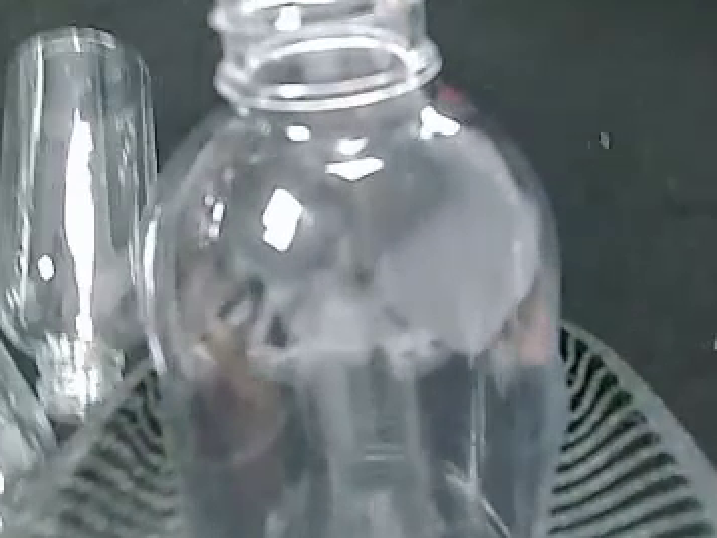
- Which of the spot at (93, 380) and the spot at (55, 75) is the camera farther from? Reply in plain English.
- Between the spot at (93, 380) and the spot at (55, 75), the object deeper in the scene is the spot at (55, 75).
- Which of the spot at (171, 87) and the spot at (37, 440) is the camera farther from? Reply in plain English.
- Between the spot at (171, 87) and the spot at (37, 440), the object deeper in the scene is the spot at (171, 87).
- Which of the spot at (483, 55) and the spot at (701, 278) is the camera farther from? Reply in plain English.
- Between the spot at (483, 55) and the spot at (701, 278), the object deeper in the scene is the spot at (483, 55).
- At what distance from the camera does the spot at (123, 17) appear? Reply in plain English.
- The camera is separated from the spot at (123, 17) by 34.2cm.
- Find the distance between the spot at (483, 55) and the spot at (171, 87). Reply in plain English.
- A straight line from the spot at (483, 55) to the spot at (171, 87) would be 11.7cm long.
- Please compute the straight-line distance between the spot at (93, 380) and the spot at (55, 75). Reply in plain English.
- Going straight from the spot at (93, 380) to the spot at (55, 75) covers 10.9cm.
